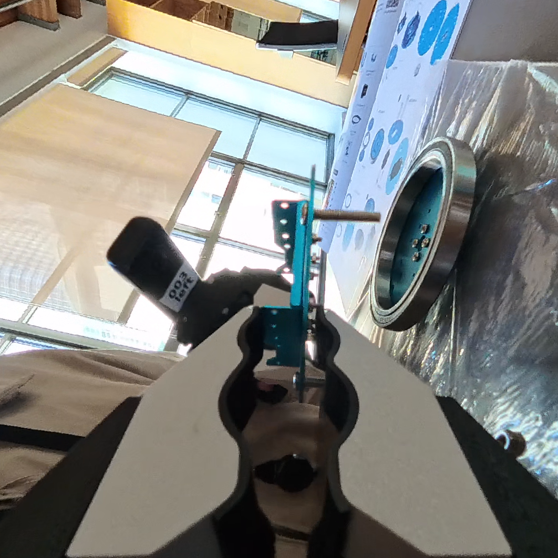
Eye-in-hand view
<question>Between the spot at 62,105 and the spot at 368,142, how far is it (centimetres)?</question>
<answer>376.0 cm</answer>
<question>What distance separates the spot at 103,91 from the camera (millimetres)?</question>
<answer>4490 mm</answer>
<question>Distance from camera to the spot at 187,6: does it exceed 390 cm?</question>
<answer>yes</answer>
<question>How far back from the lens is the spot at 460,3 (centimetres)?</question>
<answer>29.3 cm</answer>
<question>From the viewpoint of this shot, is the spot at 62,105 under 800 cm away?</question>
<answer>yes</answer>
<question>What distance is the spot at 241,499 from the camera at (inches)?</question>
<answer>2.6 in</answer>
